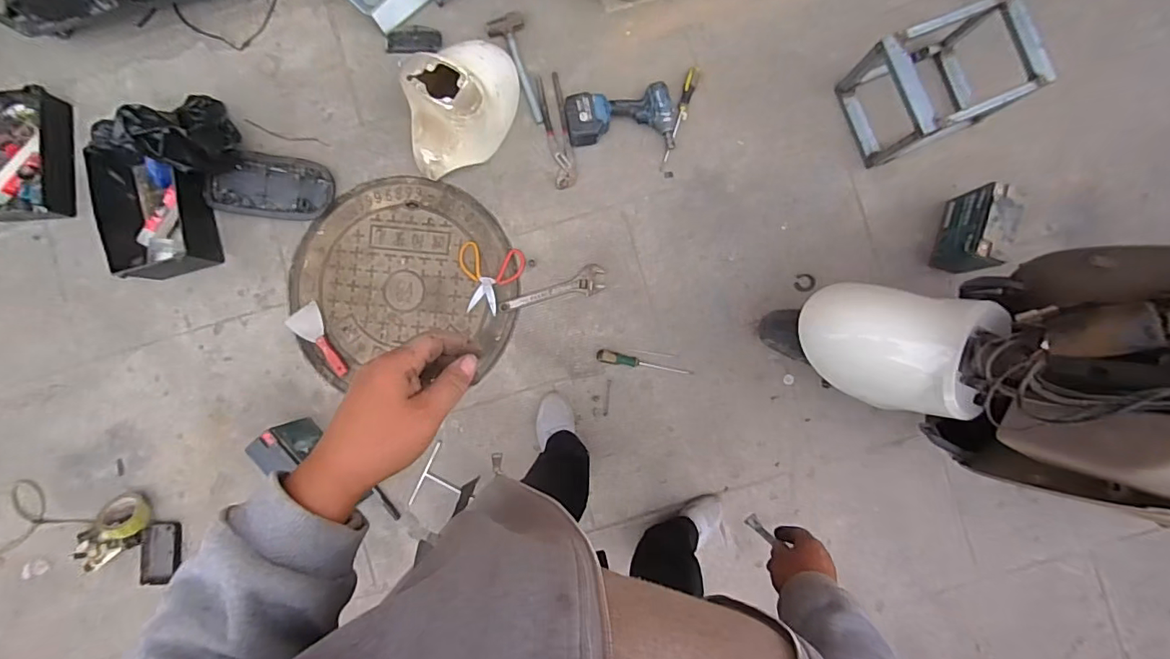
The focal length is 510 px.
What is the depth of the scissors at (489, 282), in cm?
131.6
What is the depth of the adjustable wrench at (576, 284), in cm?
130.6
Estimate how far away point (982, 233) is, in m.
1.26
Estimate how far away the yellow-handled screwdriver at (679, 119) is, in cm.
132.0
